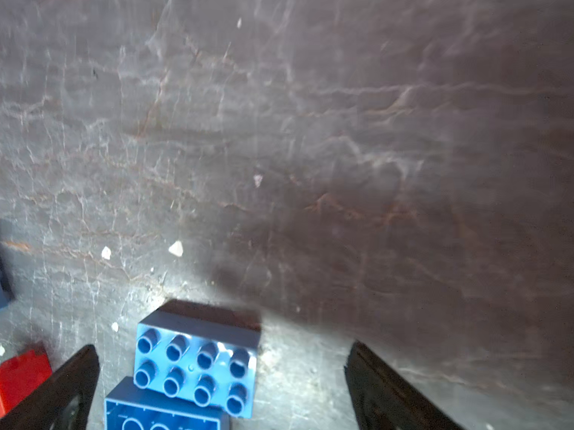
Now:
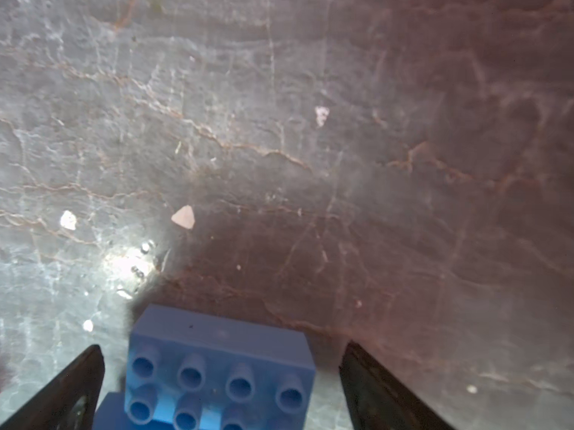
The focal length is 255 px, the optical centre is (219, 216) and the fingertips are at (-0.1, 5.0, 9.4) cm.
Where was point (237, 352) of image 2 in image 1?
[206, 339]
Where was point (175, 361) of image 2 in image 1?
[164, 343]
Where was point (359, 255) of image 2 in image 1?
[293, 272]
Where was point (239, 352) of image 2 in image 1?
[207, 339]
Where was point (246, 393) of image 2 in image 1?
[208, 366]
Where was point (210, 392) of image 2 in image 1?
[187, 368]
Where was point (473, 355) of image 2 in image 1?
[392, 352]
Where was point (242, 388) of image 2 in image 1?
[205, 362]
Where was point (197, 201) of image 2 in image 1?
[184, 238]
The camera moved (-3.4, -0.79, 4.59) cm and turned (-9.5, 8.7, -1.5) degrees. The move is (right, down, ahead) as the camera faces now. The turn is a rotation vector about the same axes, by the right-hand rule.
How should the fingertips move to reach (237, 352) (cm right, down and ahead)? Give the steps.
Match in image 1: (206, 339)
Lens distortion: small
With the camera's turn undone = (206, 339) rotated by (9.5, -8.7, 1.5) degrees = (166, 291)
Shift in x = 166 - 237 = -71 px
Pixels from centre = 166 - 219 = -53 px
Depth = (focal length * move right - pixels from centre * move ahead) / shift = (255 * (-3.4) - (-53) * 4.59) / (-71) = (-867 - (-243.27)) / (-71) = -623.73 / (-71) = 8.8 cm
Right of the camera ≈ 0.6 cm
Down from the camera ≈ 4.4 cm
From the fingertips = (right, down, depth) - fingertips = (0.6, 4.4, 8.8) - (-0.1, 5.0, 9.4) = (0.7, -0.6, -0.6) cm
Between the fingers? yes
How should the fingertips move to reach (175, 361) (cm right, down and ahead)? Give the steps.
Match in image 1: (164, 343)
Lens distortion: small
With the camera's turn undone = (164, 343) rotated by (9.5, -8.7, 1.5) degrees = (124, 296)
Shift in y = 296 - 361 = -65 px
Pixels from centre = 296 - 216 = 80 px
Depth = (focal length * move down - pixels from centre * move ahead) / shift = (255 * (-0.79) - 80 * 4.59) / (-65) = (-201.45 - 367.2) / (-65) = -568.65 / (-65) = 8.7 cm
Right of the camera ≈ -1.5 cm
Down from the camera ≈ 4.7 cm
From the fingertips = (right, down, depth) - fingertips = (-1.5, 4.7, 8.7) - (-0.1, 5.0, 9.4) = (-1.4, -0.3, -0.7) cm
Between the fingers? yes
